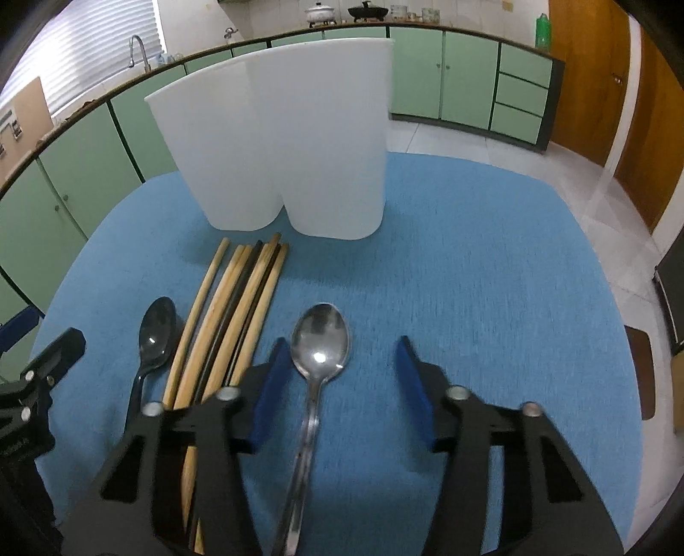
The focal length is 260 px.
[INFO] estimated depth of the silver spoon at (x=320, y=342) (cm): 13.0
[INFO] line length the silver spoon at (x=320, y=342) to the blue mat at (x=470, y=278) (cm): 10.6
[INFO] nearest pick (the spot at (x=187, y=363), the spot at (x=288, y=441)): spot at (x=288, y=441)
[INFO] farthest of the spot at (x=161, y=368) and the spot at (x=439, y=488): spot at (x=161, y=368)
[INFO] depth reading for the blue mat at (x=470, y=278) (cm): 15.9
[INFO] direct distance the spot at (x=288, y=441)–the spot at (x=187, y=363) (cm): 7.8
